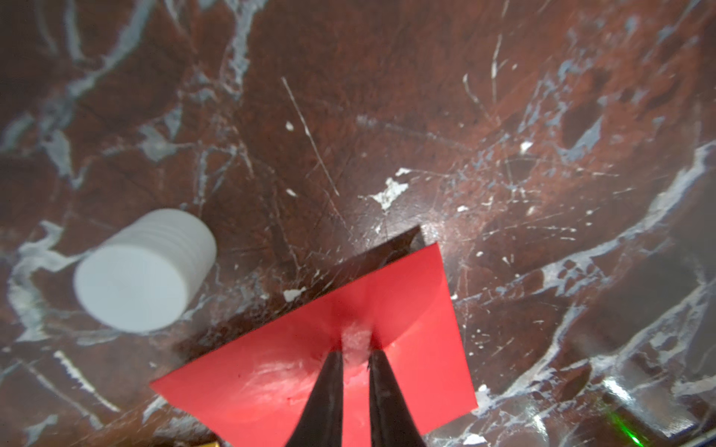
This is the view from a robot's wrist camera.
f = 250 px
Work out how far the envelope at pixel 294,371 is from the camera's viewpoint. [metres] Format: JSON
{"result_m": 0.100}
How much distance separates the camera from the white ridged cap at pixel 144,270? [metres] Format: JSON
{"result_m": 0.058}
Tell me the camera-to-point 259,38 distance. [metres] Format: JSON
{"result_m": 0.065}
